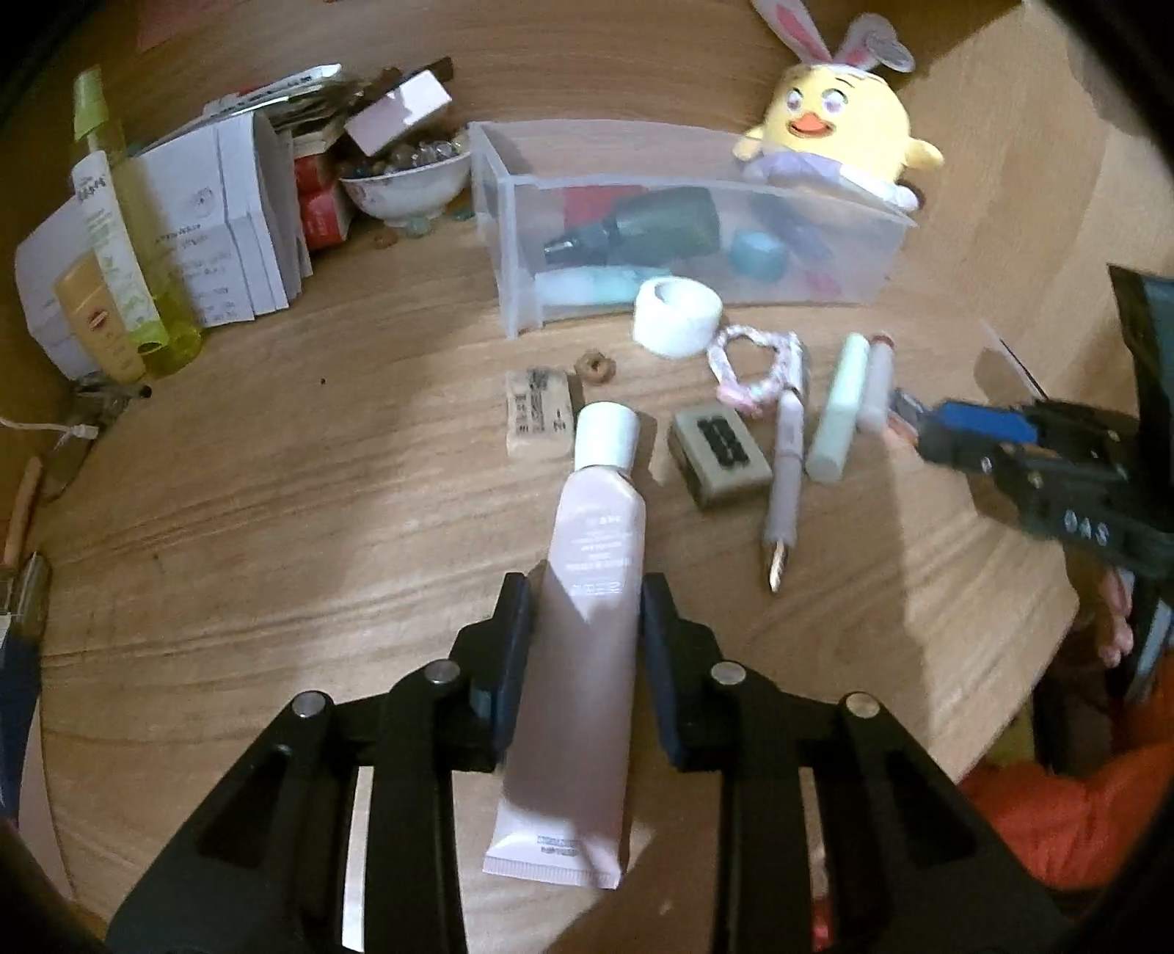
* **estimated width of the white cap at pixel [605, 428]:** 21 millimeters
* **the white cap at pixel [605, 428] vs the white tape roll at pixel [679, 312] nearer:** the white cap
